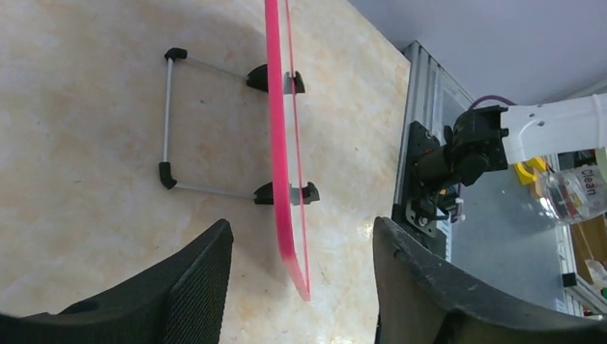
Depth to point 455,53, please.
33.2in
Checking: how far is point 549,108 from my camera right now?
20.4in
point 473,41 or point 338,329 nearer to camera
Point 338,329
